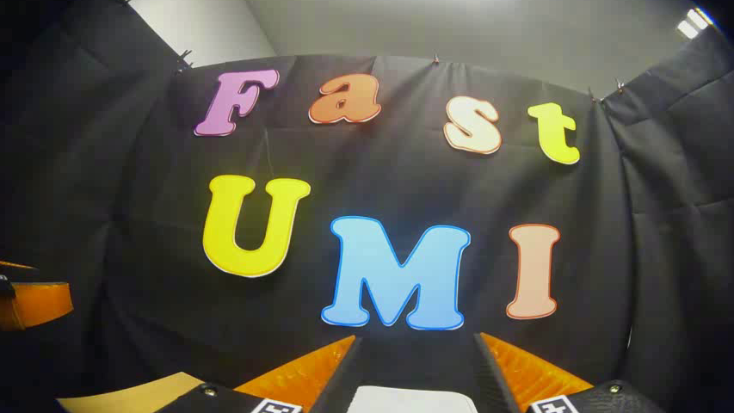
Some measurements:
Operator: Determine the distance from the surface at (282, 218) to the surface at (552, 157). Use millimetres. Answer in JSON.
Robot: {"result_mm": 793}
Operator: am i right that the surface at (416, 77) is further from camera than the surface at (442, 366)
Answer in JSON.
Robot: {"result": true}
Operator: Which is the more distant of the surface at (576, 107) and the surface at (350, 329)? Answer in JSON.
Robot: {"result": "surface at (576, 107)"}
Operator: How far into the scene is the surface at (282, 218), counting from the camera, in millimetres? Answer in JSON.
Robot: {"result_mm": 637}
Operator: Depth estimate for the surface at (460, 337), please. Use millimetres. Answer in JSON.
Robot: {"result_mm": 557}
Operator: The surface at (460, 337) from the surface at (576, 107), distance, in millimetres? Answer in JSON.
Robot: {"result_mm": 1021}
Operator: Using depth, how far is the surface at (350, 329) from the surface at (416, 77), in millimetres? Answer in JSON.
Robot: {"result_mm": 850}
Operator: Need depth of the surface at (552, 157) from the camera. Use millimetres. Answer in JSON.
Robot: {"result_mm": 692}
